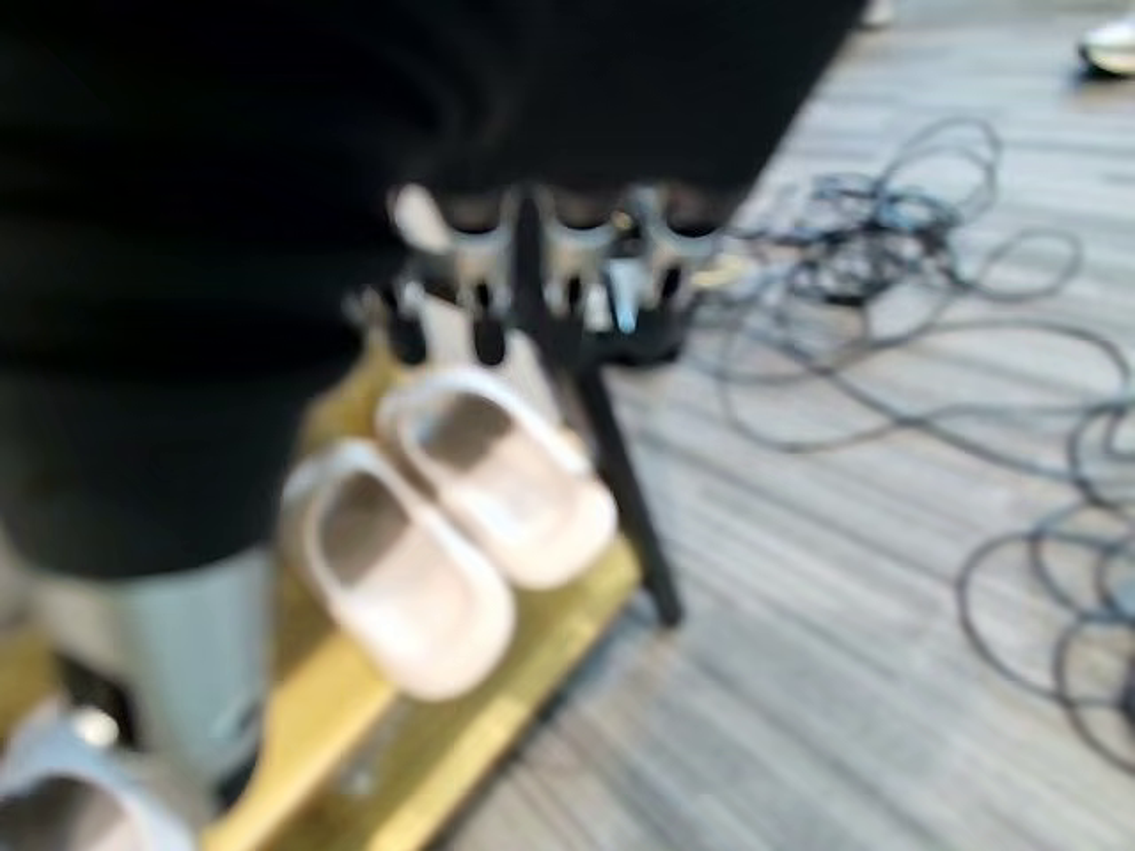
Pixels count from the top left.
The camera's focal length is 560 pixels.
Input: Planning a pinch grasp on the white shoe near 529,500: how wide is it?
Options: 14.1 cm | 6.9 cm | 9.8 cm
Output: 9.8 cm
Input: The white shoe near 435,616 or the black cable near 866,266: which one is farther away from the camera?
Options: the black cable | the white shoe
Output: the black cable
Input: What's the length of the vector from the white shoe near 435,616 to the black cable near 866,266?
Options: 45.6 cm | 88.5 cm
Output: 88.5 cm
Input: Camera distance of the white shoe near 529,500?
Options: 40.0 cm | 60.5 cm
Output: 40.0 cm
